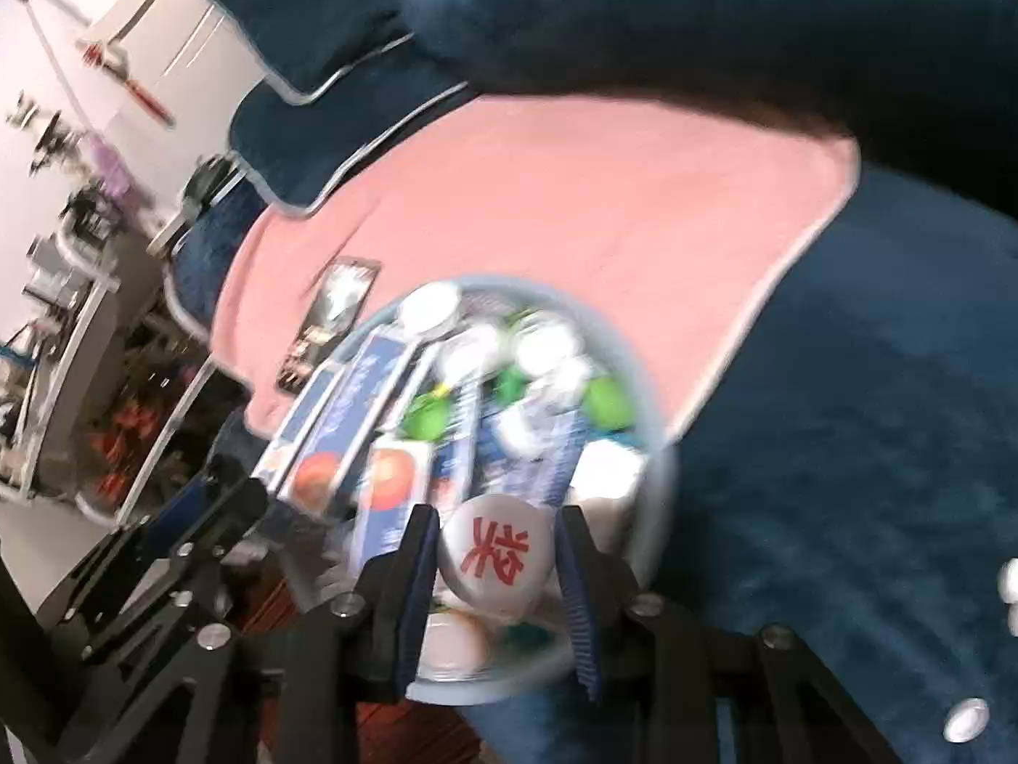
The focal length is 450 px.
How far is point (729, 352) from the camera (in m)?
0.262
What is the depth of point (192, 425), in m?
0.917
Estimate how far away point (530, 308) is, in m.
0.252
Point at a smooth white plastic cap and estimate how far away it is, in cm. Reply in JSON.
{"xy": [495, 557], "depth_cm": 11.1}
